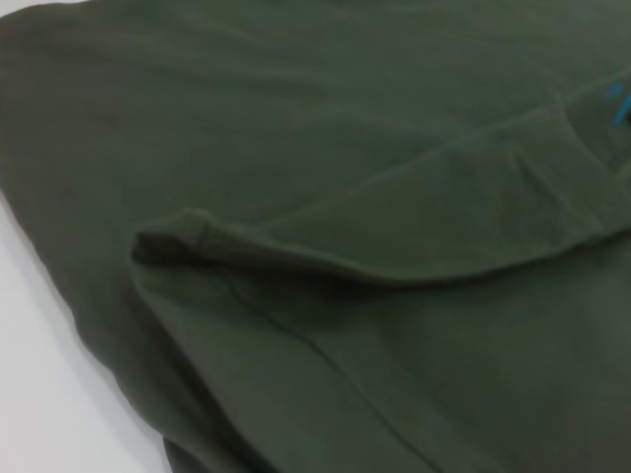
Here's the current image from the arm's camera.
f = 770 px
### Tell me the distance between the camera and the spot at x=529, y=345.
Options: 27.6 cm | 14.1 cm | 54.2 cm | 7.2 cm
27.6 cm

### I'd like to know the distance between the spot at x=295, y=293 and the spot at x=273, y=287. [centimetres]
0.9 cm.

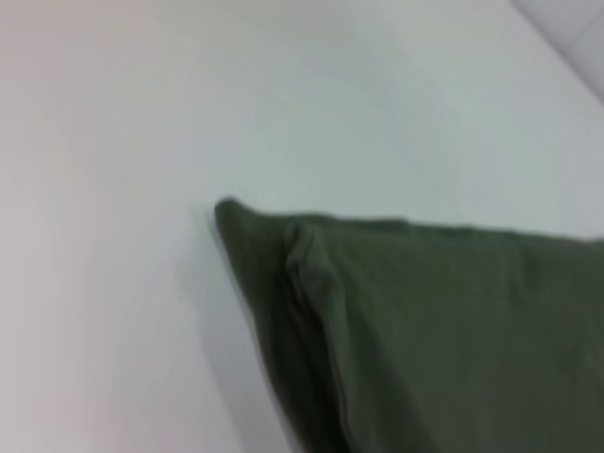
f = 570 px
### Tell me the distance between the camera and the spot at x=585, y=22.
Options: 96.6 cm | 171.9 cm | 54.3 cm | 30.5 cm
96.6 cm

### I'd like to know the distance between the spot at x=585, y=22 and the spot at x=219, y=121.
Options: 20.5 cm | 85.9 cm | 42.0 cm | 175.9 cm
85.9 cm

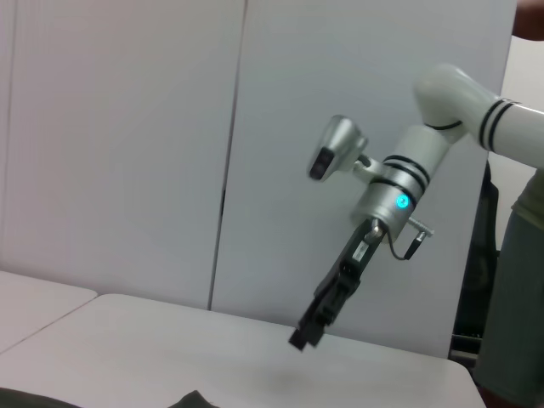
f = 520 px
### Tell me the distance between the camera and the spot at x=144, y=231.
Options: 348.1 cm | 85.2 cm | 172.3 cm | 42.2 cm
85.2 cm

### I'd like to know the distance between the spot at x=316, y=281 and the spot at x=351, y=36.
Options: 37.5 cm | 20.1 cm
37.5 cm

